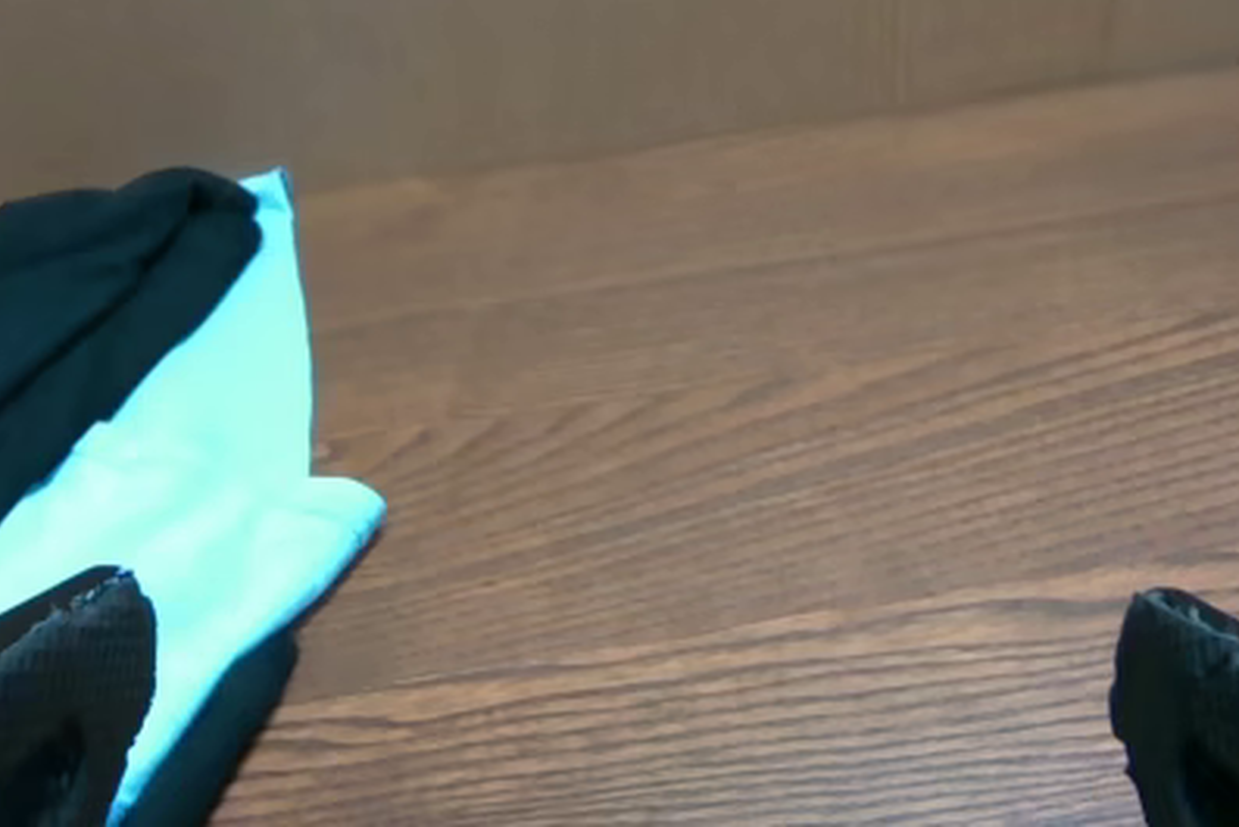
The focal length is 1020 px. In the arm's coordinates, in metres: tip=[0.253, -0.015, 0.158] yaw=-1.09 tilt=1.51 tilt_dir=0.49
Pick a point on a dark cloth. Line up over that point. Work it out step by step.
Dark cloth: at (216, 747)
Where the gripper would land: below the picture
Gap right in the picture ~ -0.129 m
Gap up in the picture ~ 0.108 m
Picture right, in the arm's axes = (cos(yaw), sin(yaw)) = (cos(-1.09), sin(-1.09)) = (0.462, -0.887)
Picture up, in the arm's axes = (-sin(yaw), cos(yaw)) = (0.887, 0.462)
Move = gap right * picture right + gap up * picture up = -0.129 * (0.462, -0.887) + 0.108 * (0.887, 0.462) = (0.036, 0.164) m
Target = tip + move = (0.253, -0.015) + (0.036, 0.164) = (0.289, 0.149) m
Distance to move = sqrt(0.036**2 + 0.164**2) = 0.168 m
Lined up to begin with (within 0.02 m)? 0.168 >= 0.02, so no
